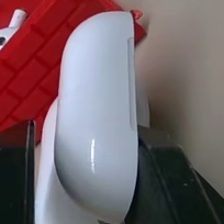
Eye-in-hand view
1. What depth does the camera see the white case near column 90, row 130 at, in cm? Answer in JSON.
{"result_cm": 7.7}
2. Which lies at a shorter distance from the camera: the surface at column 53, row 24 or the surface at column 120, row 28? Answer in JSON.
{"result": "surface at column 120, row 28"}
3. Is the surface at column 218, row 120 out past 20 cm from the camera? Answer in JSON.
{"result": false}
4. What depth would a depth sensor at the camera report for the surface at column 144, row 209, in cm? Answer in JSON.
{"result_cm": 7.4}
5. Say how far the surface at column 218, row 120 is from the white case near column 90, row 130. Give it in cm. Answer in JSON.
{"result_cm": 3.9}
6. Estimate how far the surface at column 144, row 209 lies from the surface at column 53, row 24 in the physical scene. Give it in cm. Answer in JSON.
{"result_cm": 7.5}
